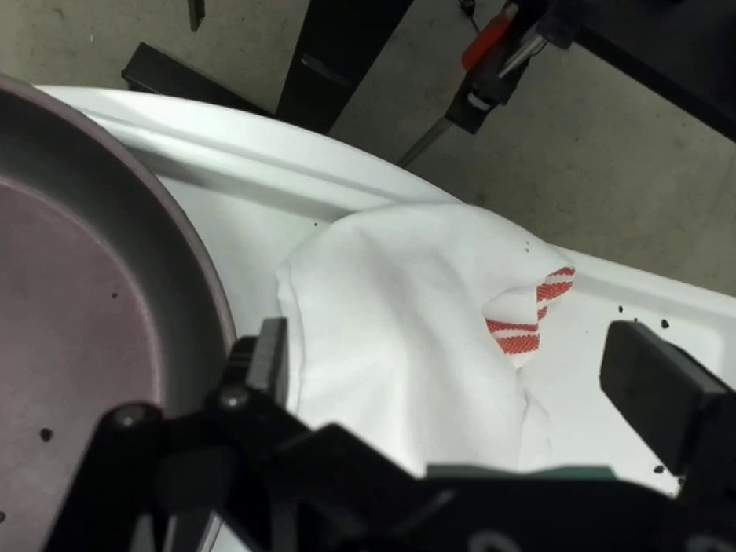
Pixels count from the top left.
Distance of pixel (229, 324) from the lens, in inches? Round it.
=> 10 in
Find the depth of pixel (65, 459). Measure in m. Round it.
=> 0.29 m
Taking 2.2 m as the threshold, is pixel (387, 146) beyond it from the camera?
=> no
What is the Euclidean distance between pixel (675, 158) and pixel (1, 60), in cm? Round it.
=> 140 cm
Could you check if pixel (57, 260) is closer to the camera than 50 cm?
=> yes
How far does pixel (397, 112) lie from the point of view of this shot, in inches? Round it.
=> 47 in
